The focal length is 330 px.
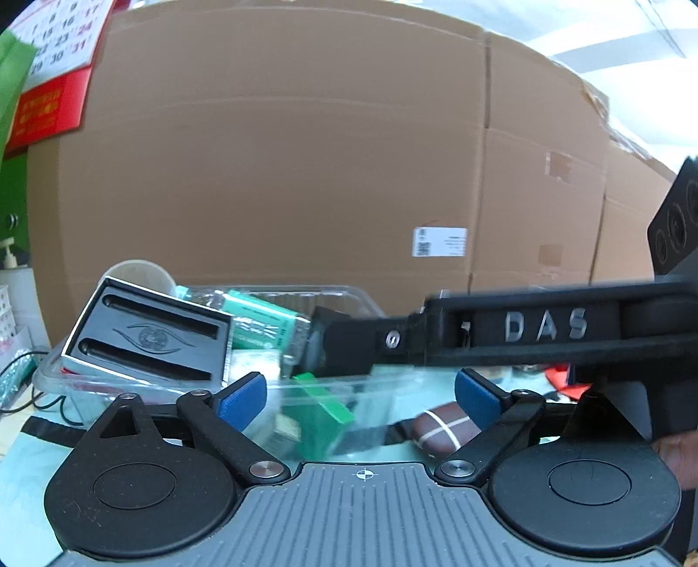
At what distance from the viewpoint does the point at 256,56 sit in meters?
0.292

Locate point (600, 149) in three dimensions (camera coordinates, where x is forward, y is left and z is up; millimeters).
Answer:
(459, -461, 283)

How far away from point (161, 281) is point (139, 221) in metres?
0.102

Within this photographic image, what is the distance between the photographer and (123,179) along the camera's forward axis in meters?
0.299

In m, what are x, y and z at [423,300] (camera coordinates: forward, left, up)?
(0.459, -0.088, -0.005)

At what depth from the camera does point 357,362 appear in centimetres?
13.5

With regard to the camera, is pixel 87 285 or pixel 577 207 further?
pixel 577 207

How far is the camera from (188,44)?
0.859 ft

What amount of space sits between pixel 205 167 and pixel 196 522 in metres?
0.372

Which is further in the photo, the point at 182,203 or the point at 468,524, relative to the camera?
the point at 182,203

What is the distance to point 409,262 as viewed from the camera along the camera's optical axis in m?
0.433

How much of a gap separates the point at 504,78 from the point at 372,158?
0.814 feet

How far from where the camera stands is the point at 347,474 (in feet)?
0.199

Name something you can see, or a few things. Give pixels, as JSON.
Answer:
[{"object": "small green box", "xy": [323, 404]}]

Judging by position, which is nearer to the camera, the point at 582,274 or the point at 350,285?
the point at 350,285

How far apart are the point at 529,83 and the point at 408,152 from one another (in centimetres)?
25.3

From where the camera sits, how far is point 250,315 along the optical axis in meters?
0.320

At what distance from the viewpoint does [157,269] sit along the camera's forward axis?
29.1 centimetres
